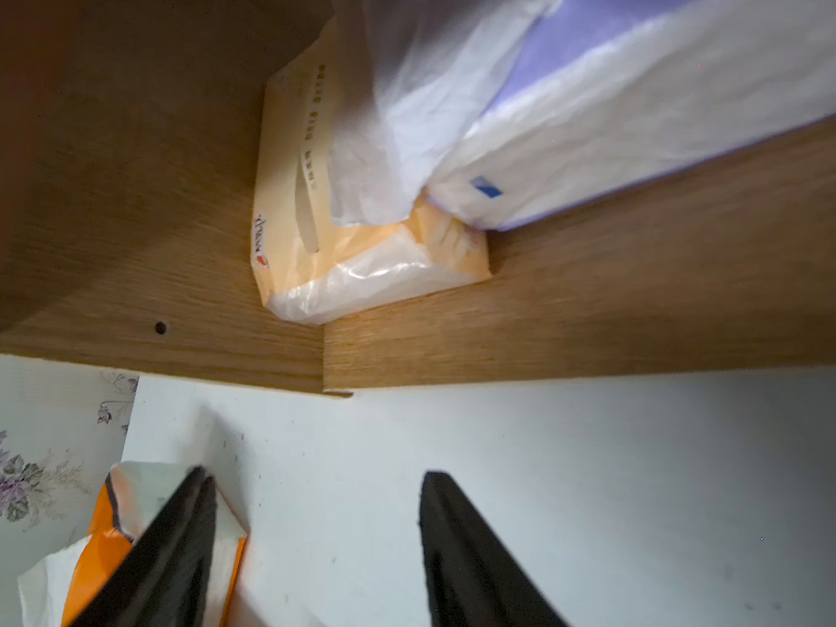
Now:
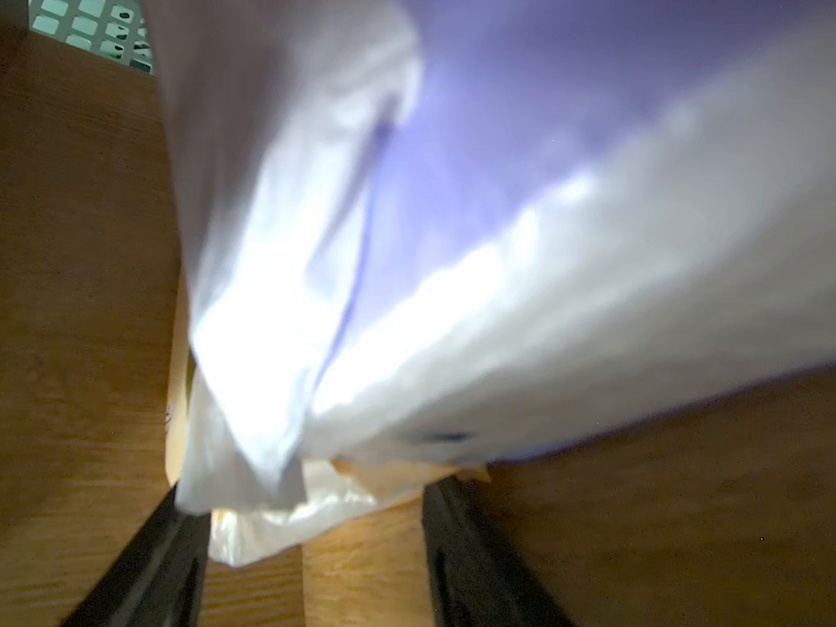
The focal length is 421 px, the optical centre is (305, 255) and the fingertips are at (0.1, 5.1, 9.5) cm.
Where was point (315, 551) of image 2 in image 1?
[343, 319]
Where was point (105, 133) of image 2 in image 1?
out of view
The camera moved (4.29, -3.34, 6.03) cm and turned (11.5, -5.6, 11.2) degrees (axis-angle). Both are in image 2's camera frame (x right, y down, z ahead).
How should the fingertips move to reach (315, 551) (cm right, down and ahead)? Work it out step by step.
Match in image 1: (343, 319)
Lens distortion: small
Corrected for the turn = (343, 319) rotated by (-11.5, 5.6, -11.2) degrees = (409, 397)
Disparity in y = 397 - 551 = -154 px
Pixels from centre = 397 - 255 = 142 px
Depth = (focal length * move down - pixels from centre * move ahead) / disparity = (421 * (-3.34) - 142 * 6.03) / (-154) = (-1406.14 - 856.26) / (-154) = -2262.4 / (-154) = 14.7 cm
Right of the camera: about 0.4 cm
Down from the camera: about 9.7 cm
Offset = (right, down, depth) - fingertips = (0.4, 9.7, 14.7) - (0.1, 5.1, 9.5) = (0.3, 4.6, 5.2) cm
Would closing now pinch that exact spot? no
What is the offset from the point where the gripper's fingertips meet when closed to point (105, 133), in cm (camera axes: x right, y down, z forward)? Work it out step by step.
Match in image 1: out of view, so can't triangulate
Estimated depth: about 19.1 cm
Right of the camera: about -9.1 cm
Down from the camera: about -5.2 cm
Offset = (right, down, depth) - fingertips = (-9.1, -5.2, 19.1) - (0.1, 5.1, 9.5) = (-9.2, -10.3, 9.6) cm
Would closing now pinch that exact spot? no
